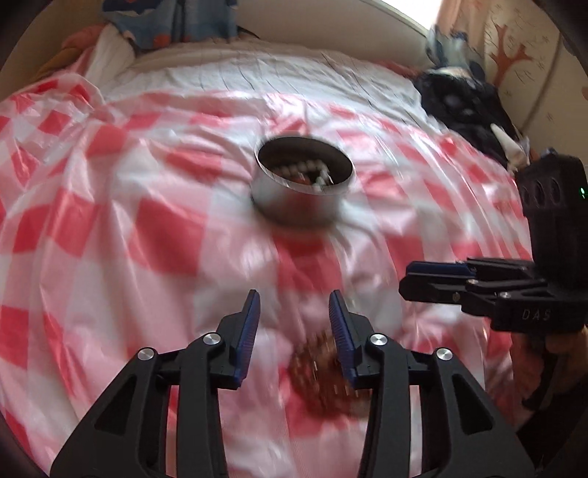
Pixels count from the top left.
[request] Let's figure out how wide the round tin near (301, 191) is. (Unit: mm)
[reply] around 86 millimeters
